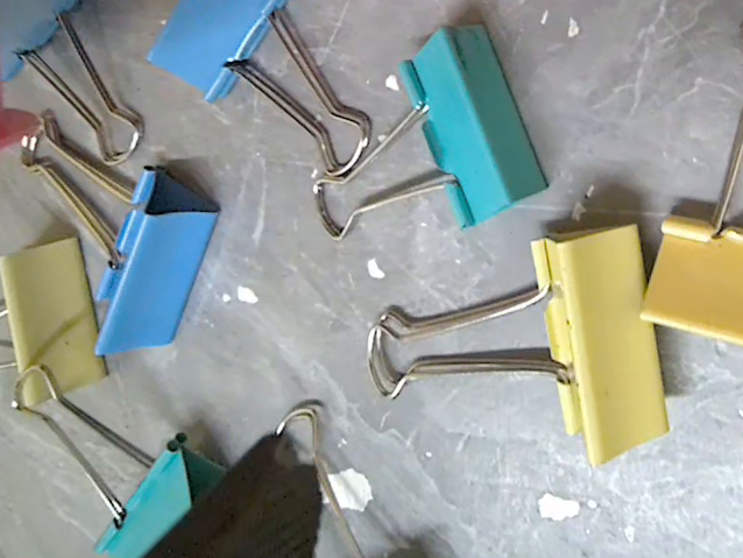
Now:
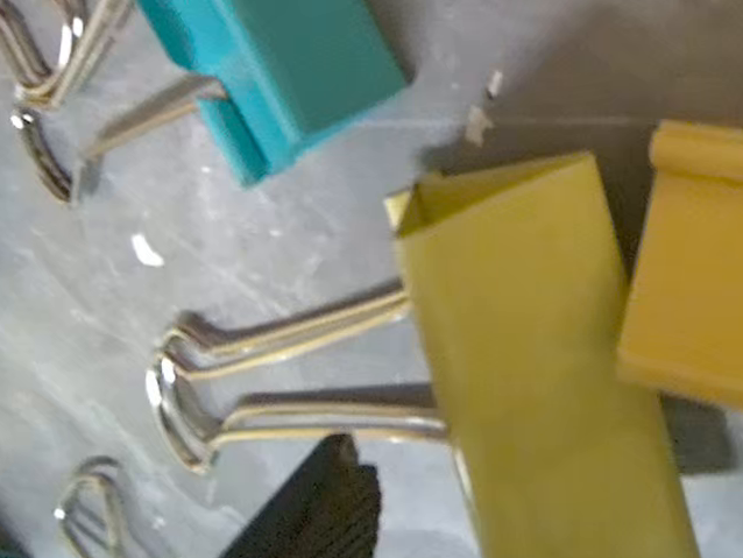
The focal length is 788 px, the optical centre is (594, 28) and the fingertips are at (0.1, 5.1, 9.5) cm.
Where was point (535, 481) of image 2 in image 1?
[604, 363]
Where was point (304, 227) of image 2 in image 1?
[476, 258]
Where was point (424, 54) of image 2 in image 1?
[555, 174]
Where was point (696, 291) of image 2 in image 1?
[677, 284]
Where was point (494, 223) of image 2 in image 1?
[594, 245]
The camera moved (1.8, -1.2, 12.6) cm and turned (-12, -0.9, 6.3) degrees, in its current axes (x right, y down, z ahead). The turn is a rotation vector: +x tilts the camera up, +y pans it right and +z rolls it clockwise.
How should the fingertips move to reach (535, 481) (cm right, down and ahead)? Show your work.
In image 1: (604, 363)
Lens distortion: small
Without the rotation = (604, 363) rotated by (12, 0.9, -6.3) degrees = (641, 179)
Parallax in y = 179 − 481 = -302 px
Pixels from centre = 179 − 28 = 151 px
Depth = (focal length × move down − pixels from centre × move ahead) ÷ parallax = (788 × (-1.2) − 151 × 12.6) ÷ (-302) = (-945.6 − 1902.6) ÷ (-302) = -2848.2 ÷ (-302) = 9.4 cm
Right of the camera ≈ -0.7 cm
Down from the camera ≈ 5.1 cm
From the fingertips = (right, down, depth) − fingertips = (-0.7, 5.1, 9.4) − (0.1, 5.1, 9.5) = (-0.8, 0.0, -0.1) cm
Between the fingers? yes
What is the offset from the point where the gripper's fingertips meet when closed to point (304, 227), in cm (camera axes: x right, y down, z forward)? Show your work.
In image 1: (476, 258)
Lens distortion: small
Without the rotation = (476, 258) rotated by (12, 0.9, -6.3) degrees = (509, 97)
Parallax in x = 509 − 304 = 205 px
Pixels from centre = 509 − 594 = -85 px
Depth = (focal length × move right − pixels from centre × move ahead) ÷ parallax = (788 × 1.8 − (-85) × 12.6) ÷ 205 = (1418.4 − (-1071)) ÷ 205 = 2489.4 ÷ 205 = 12.1 cm
Right of the camera ≈ -4.5 cm
Down from the camera ≈ 2.9 cm
From the fingertips = (right, down, depth) − fingertips = (-4.5, 2.9, 12.1) − (0.1, 5.1, 9.5) = (-4.6, -2.2, 2.6) cm
Between the fingers? no
